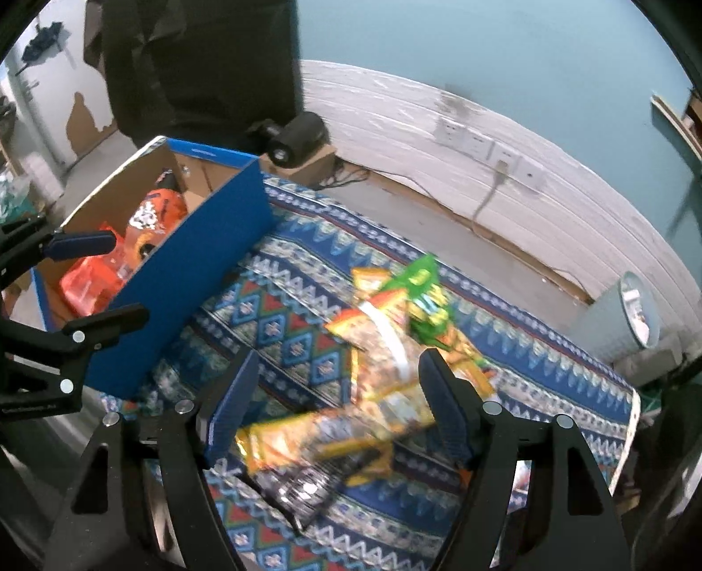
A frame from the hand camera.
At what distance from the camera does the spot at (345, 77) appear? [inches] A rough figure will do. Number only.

26

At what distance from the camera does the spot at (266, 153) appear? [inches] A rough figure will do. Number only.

31

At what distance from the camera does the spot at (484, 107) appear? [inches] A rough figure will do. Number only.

21

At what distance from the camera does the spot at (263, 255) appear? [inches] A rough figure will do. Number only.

13

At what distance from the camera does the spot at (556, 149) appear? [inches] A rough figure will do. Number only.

19

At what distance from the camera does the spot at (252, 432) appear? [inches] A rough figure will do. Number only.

7

